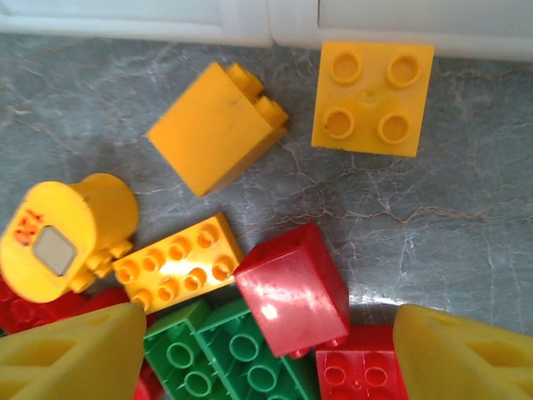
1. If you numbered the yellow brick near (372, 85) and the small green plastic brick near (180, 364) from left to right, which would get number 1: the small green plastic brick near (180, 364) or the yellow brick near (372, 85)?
The small green plastic brick
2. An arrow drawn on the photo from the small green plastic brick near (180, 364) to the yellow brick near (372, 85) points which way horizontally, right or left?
Right
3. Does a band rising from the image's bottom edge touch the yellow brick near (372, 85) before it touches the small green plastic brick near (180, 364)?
No
